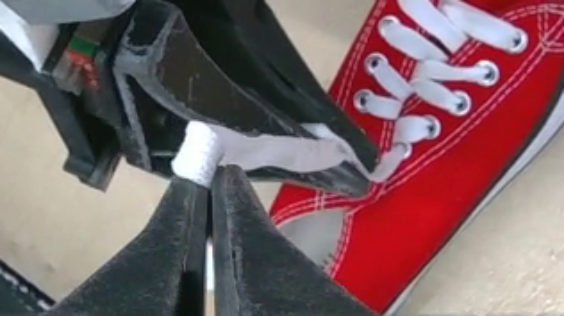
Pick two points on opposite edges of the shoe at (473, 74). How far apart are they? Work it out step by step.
Actual span ≈ 8.6 cm
Opposite edges: (366, 19), (563, 121)
Span in pixels = √((563 − 366)² + (121 − 19)²) = 222 px
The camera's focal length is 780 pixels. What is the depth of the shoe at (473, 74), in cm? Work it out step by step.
Distance from the camera = focal length × actual span ÷ span in pixels = 780 × 8.6 ÷ 222 = 30.2 cm
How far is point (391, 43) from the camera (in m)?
0.312
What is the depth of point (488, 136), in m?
0.300
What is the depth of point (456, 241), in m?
0.350
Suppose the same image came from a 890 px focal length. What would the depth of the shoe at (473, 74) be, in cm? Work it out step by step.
Distance from the camera = focal length × actual span ÷ span in pixels = 890 × 8.6 ÷ 222 = 34.5 cm
